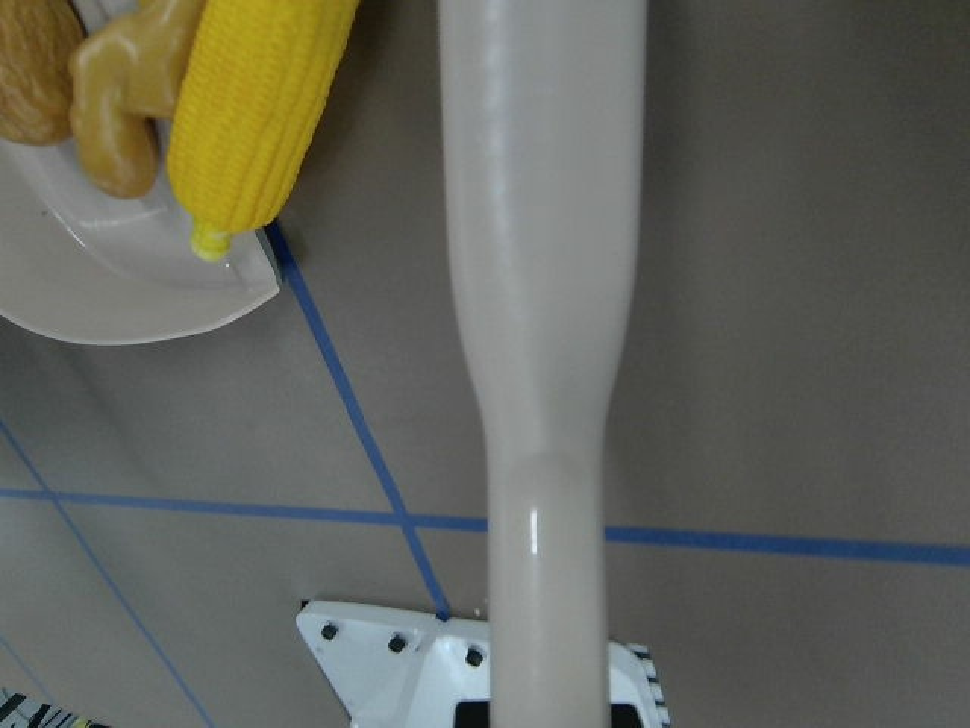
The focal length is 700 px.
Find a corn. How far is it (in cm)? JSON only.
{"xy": [264, 59], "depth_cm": 24.6}
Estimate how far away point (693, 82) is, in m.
0.234
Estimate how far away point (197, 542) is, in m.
0.552
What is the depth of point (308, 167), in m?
0.320
